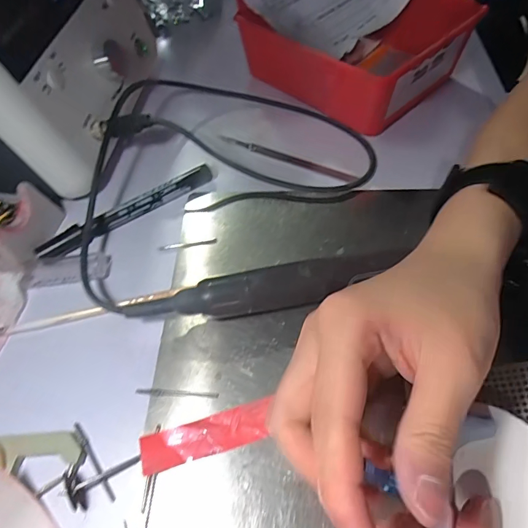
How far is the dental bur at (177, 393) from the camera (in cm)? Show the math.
Edges: (135, 391), (219, 394)
Actual size parallel to the image plane ≈ 5.0 cm
Apparent size = √((219 − 135)² + (394 − 391)²) = 84 px
Focal length ≈ 410 px
Distance = focal length × actual size / apparent size = 410 × 5.0 / 84 = 24.4 cm
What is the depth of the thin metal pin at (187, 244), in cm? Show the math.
Edges: (158, 249), (217, 240)
Actual size parallel to the image plane ≈ 4.5 cm
Apparent size = √((217 − 158)² + (249 − 240)²) = 60 px
Distance = focal length × actual size / apparent size = 410 × 4.5 / 60 = 30.8 cm
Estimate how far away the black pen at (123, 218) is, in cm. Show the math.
Edges: (37, 257), (210, 167)
Actual size parallel to the image plane ≈ 15.3 cm
Apparent size = √((210 − 37)² + (257 − 167)²) = 195 px
Distance = focal length × actual size / apparent size = 410 × 15.3 / 195 = 32.2 cm
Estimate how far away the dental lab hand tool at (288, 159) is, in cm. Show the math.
Edges: (220, 137), (353, 180)
Actual size parallel to the image plane ≈ 12.3 cm
Apparent size = √((353 − 220)² + (180 − 137)²) = 140 px
Distance = focal length × actual size / apparent size = 410 × 12.3 / 140 = 36.0 cm
